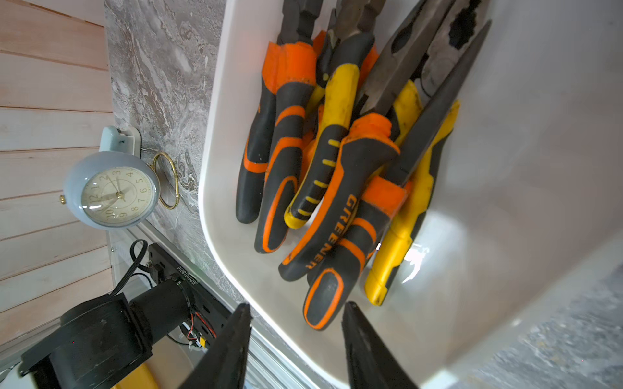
Checking point (409, 70) against point (240, 119), the one with less depth is point (409, 70).
From the lens, point (516, 129) is about 10.8 cm away.
The depth of point (153, 137) is 30.1 cm.
Depth-wise, point (102, 238) exceeds point (212, 30) by 28.8 cm.
The z-distance from the camera to point (70, 229) is 44.1 cm.
